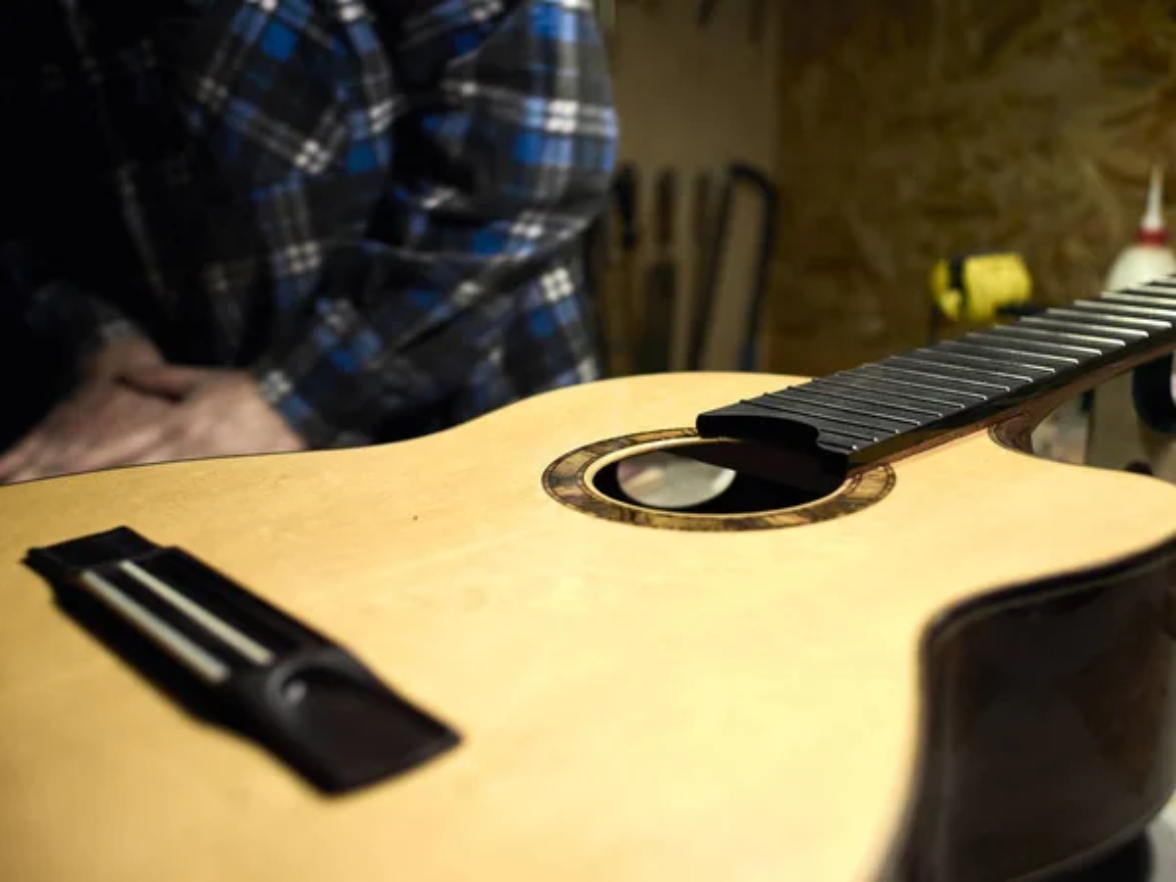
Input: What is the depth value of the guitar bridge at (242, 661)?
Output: About 52.7 cm.
